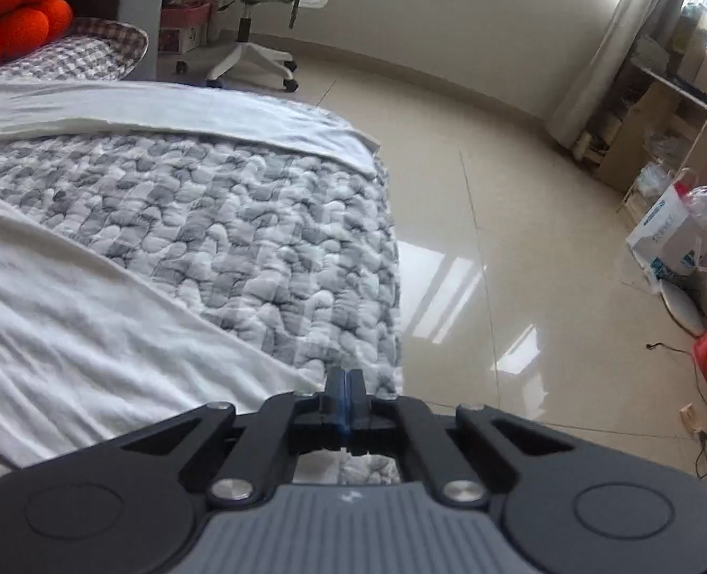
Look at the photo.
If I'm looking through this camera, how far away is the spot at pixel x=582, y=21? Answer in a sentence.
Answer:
Relative to the camera, the spot at pixel x=582, y=21 sits at a depth of 5.0 ft.
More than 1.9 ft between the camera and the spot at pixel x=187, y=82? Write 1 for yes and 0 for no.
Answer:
1
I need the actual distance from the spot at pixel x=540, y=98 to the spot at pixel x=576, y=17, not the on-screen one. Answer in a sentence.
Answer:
The Euclidean distance from the spot at pixel x=540, y=98 to the spot at pixel x=576, y=17 measures 1.9 ft.
